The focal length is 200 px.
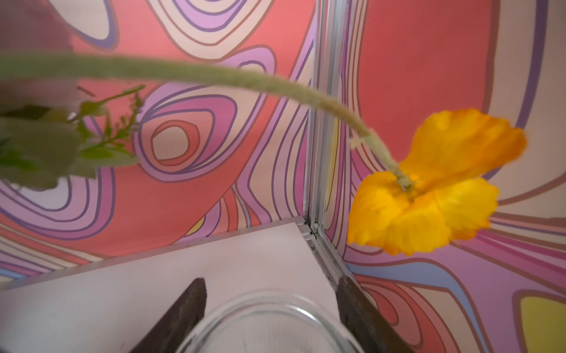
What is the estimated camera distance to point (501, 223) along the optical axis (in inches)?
5.81

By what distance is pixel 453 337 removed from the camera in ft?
0.649

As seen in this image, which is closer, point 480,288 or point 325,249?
point 480,288

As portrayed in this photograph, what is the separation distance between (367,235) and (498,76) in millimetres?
149

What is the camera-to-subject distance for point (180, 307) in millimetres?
73

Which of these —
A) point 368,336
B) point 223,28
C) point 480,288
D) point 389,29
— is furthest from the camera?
point 223,28

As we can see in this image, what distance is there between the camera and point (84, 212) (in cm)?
33.7

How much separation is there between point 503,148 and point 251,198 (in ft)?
1.218

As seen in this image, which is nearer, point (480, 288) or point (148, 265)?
point (480, 288)

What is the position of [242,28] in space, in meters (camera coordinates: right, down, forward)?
(-0.044, -0.205, 0.293)

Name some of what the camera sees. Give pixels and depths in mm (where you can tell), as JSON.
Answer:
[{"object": "clear glass vase", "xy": [269, 324]}, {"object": "yellow bloom", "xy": [429, 189], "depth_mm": 87}]

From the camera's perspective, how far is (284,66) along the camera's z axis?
328 mm

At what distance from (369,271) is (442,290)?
0.394 feet

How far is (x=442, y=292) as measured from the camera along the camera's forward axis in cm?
20.2

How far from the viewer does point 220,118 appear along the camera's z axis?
1.102 ft

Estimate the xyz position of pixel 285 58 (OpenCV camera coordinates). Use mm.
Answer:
(22, -180, 324)

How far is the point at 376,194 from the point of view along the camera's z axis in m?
0.101

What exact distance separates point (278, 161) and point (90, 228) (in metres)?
0.354
